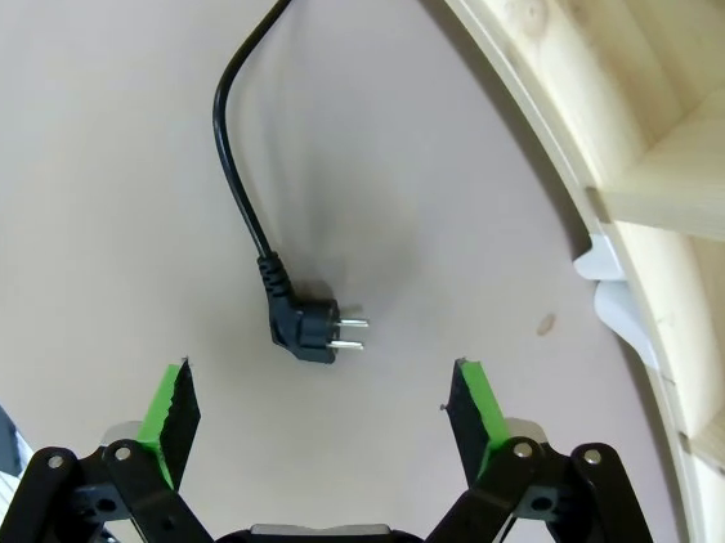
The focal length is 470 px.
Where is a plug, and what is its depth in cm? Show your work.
Pixel: (305, 324)
Opposite edges: (279, 345), (314, 298)
Size in pixels = sqrt((314 - 279)**2 + (345 - 298)**2) = 59 px
Real size ~ 3.2 cm
Depth = focal length * real size / size in pixels = 470 * 3.2 / 59 = 25.5 cm
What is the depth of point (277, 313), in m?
0.246
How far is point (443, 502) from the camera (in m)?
0.291
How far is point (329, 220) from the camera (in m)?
0.265
